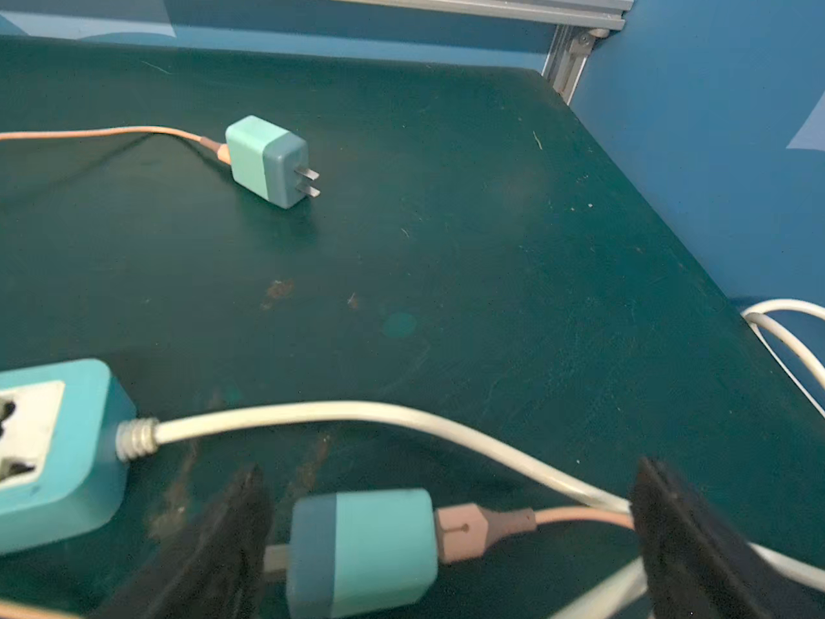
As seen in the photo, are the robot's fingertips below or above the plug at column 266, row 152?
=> below
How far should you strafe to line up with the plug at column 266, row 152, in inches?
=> left by 4.3 in
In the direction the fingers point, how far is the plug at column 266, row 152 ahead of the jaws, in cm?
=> 20.0 cm
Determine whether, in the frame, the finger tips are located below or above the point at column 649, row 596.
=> above
